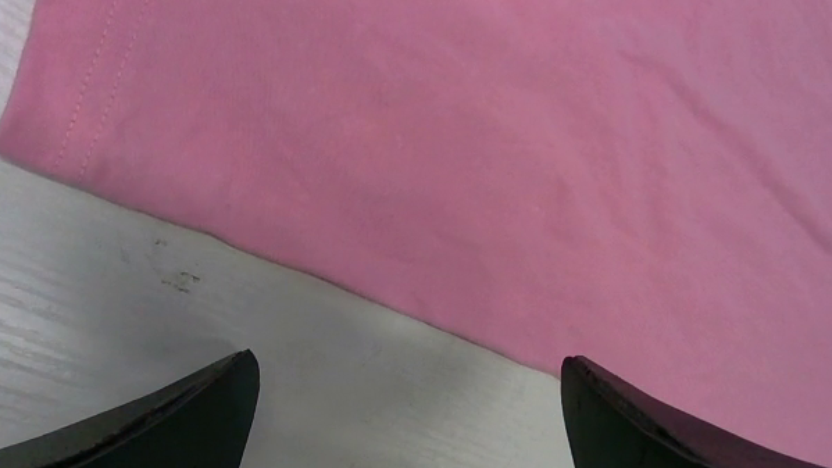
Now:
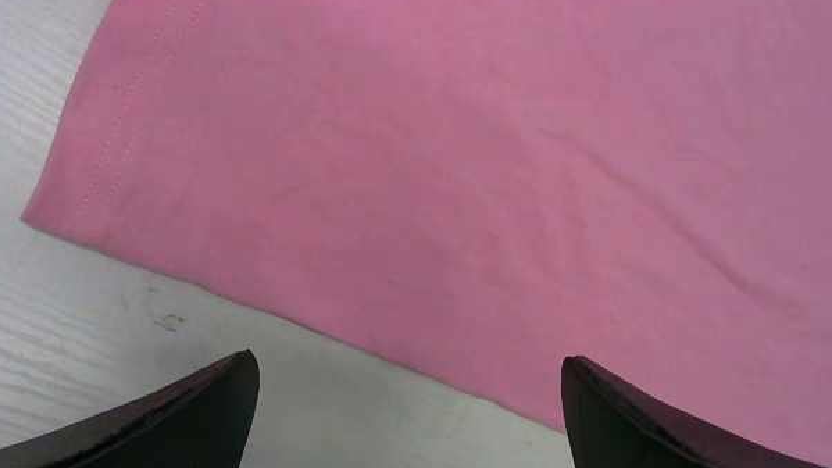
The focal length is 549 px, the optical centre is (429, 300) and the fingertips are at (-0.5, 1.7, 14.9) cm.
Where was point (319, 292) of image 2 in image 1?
[360, 246]
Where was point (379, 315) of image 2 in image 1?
[429, 275]
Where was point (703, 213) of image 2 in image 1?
[793, 160]
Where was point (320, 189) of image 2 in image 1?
[362, 119]
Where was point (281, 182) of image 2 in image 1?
[315, 109]
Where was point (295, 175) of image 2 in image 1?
[332, 101]
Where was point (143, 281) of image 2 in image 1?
[148, 230]
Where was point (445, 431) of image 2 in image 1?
[498, 408]
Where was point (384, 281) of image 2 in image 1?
[435, 234]
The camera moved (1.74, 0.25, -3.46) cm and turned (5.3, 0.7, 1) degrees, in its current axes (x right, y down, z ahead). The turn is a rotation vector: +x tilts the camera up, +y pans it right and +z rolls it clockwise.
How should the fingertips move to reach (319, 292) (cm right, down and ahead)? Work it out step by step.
Match in image 1: (360, 246)
Lens distortion: small
Corrected for the turn = (360, 246) rotated by (-5.3, -0.7, -1) degrees = (353, 298)
Shift in x = 353 − 319 = 34 px
Pixels from centre = 353 − 429 = -76 px
Depth = (focal length × move right − pixels from centre × move ahead) / shift = (549 × 1.74 − (-76) × (-3.46)) / 34 = (955.26 − 262.96) / 34 = 692.3 / 34 = 20.4 cm
Right of the camera = (x − centre x) × depth / focal length = (319 − 429) × 20.4 / 549 = -4.1 cm
Down from the camera = (y − centre y) × depth / focal length = (292 − 300) × 20.4 / 549 = -0.3 cm
From the fingertips = (right, down, depth) − fingertips = (-4.1, -0.3, 20.4) − (-0.5, 1.7, 14.9) = (-3.6, -2.0, 5.5) cm
Between the fingers? no
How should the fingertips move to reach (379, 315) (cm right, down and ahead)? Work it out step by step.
Match in image 1: (429, 275)
Lens distortion: small
Corrected for the turn = (429, 275) rotated by (-5.3, -0.7, -1) degrees = (422, 326)
Shift in x = 422 − 379 = 43 px
Pixels from centre = 422 − 429 = -7 px
Depth = (focal length × move right − pixels from centre × move ahead) / shift = (549 × 1.74 − (-7) × (-3.46)) / 43 = (955.26 − 24.22) / 43 = 931.04 / 43 = 21.7 cm
Right of the camera = (x − centre x) × depth / focal length = (379 − 429) × 21.7 / 549 = -2.0 cm
Down from the camera = (y − centre y) × depth / focal length = (315 − 300) × 21.7 / 549 = 0.6 cm
From the fingertips = (right, down, depth) − fingertips = (-2.0, 0.6, 21.7) − (-0.5, 1.7, 14.9) = (-1.5, -1.1, 6.8) cm
Between the fingers? no
